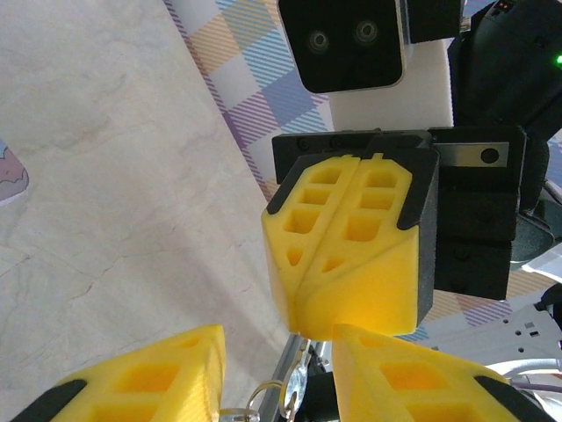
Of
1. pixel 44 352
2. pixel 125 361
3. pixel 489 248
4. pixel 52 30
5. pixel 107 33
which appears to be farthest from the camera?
pixel 107 33

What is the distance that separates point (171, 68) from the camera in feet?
1.921

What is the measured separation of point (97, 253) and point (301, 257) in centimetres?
28.1

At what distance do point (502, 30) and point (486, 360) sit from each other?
0.381 m

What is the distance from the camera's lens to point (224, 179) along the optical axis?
58.9cm

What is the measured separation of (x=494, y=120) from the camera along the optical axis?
178mm

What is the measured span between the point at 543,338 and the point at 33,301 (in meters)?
0.494

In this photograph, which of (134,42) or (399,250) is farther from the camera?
(134,42)

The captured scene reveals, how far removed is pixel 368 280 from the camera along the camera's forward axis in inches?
3.48

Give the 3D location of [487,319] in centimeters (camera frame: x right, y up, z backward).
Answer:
(43.2, -21.9, -69.7)

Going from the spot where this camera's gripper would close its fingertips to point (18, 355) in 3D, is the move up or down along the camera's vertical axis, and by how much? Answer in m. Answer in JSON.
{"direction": "down", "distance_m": 0.062}

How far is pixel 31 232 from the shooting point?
10.69 inches

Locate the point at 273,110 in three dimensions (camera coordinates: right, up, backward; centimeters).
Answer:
(-0.5, 21.6, -73.3)

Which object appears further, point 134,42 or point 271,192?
point 271,192

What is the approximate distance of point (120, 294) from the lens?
320 millimetres

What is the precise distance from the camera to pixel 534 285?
65.6 centimetres

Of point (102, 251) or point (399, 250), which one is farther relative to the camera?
point (102, 251)

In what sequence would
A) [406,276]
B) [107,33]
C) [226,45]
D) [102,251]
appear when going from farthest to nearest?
[226,45] > [107,33] > [102,251] > [406,276]

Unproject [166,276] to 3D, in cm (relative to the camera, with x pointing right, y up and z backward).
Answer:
(-12.1, -7.1, -38.0)

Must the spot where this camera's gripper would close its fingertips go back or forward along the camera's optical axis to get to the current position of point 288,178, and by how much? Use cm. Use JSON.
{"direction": "forward", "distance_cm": 3.4}

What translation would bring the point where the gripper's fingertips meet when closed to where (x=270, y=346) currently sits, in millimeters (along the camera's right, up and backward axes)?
(-8, -161, -410)

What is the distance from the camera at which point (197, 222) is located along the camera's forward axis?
0.470 metres

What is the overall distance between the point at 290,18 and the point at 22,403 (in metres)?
0.277

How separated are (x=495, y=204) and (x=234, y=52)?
703mm

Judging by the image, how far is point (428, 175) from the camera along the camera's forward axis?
106 millimetres

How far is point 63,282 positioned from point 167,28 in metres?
0.531

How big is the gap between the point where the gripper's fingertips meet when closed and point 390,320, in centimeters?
3.1
